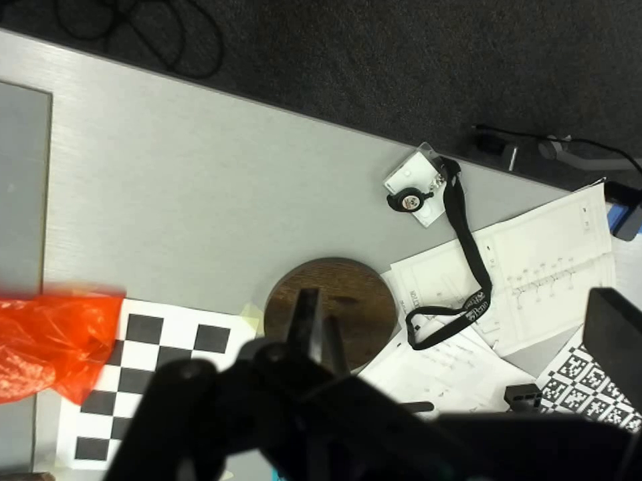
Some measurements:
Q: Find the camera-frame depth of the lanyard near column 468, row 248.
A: about 59.9 centimetres
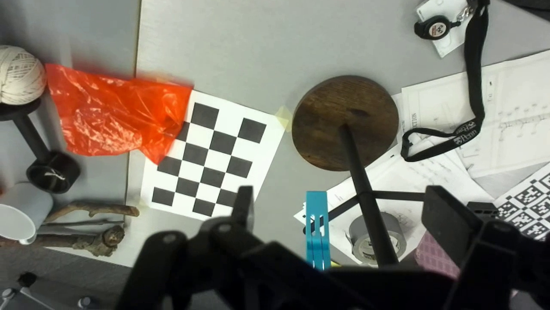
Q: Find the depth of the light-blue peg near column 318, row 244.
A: about 28.8 centimetres
